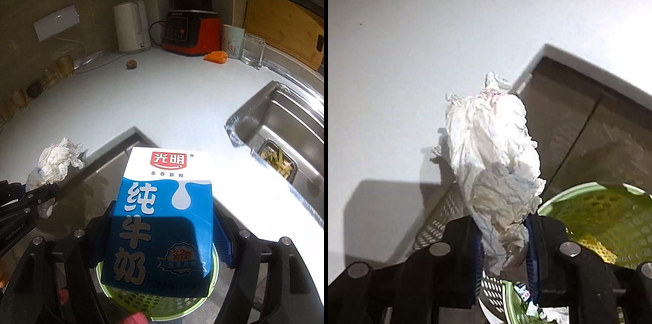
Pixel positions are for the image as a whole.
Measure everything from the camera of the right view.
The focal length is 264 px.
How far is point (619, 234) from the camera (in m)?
0.411
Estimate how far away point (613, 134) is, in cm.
29.5
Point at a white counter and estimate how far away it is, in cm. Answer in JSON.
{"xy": [358, 52], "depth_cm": 22.0}
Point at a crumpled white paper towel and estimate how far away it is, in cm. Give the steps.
Pixel: (495, 153)
Opposite edges: (459, 186), (539, 158)
Size in the image = sqrt((539 - 459)**2 + (186 - 158)**2) = 85 px
Physical size ~ 3.4 cm
Distance from the camera = focal length * physical size / size in the image = 264 * 3.4 / 85 = 10.6 cm
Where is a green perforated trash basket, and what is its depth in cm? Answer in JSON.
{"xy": [649, 228], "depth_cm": 34.4}
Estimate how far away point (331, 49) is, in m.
0.224
